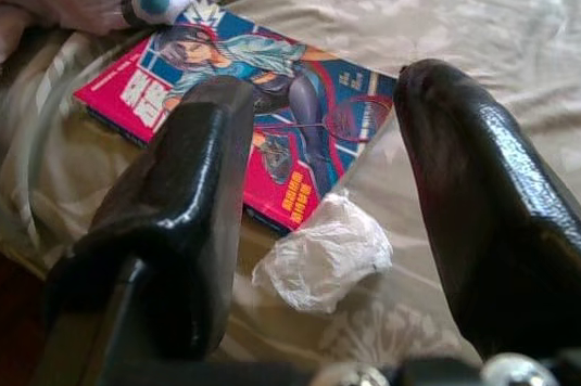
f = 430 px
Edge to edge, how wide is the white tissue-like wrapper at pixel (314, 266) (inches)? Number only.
1.8
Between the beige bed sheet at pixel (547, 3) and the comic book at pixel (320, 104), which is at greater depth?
beige bed sheet
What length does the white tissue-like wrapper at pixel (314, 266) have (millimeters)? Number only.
74
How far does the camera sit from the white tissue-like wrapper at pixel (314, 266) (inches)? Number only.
10.0
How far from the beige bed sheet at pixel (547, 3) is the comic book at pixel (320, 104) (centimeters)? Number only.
30.1
